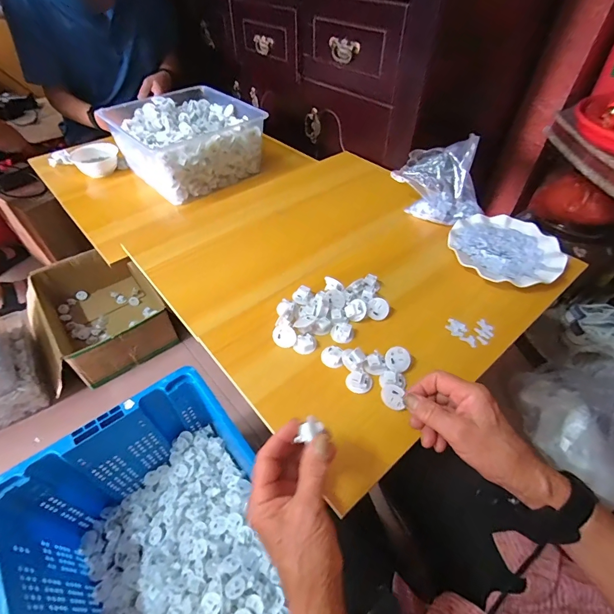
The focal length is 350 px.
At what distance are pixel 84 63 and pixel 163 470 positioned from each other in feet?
4.064

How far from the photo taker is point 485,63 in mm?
982

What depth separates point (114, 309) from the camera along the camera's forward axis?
4.202ft

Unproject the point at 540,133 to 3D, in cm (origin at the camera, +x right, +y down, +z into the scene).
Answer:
(69.3, -51.6, 105.0)

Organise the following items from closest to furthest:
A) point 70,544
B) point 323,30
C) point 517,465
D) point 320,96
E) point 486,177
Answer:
point 517,465 → point 70,544 → point 323,30 → point 320,96 → point 486,177

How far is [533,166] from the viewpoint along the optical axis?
113.8 centimetres

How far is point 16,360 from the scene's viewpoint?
98.1cm

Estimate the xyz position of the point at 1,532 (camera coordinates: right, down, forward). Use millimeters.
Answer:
(-498, 368, 575)

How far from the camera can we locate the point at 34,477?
632 mm

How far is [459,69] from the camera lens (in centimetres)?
101.7

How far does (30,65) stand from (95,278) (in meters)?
0.675

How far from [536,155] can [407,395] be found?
1112 mm

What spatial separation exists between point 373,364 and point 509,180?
1.089 m

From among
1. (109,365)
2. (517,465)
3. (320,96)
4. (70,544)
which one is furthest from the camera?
(109,365)

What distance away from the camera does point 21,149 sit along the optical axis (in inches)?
43.78

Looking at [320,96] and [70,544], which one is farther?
[320,96]

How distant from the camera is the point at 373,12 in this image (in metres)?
0.727

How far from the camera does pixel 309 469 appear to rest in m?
0.306

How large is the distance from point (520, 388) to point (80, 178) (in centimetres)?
136.9

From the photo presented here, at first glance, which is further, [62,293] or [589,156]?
[62,293]

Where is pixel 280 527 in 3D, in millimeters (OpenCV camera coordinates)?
(-22, 179, 285)

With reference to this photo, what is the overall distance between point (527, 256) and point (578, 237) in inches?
21.57

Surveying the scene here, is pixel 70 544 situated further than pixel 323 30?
No
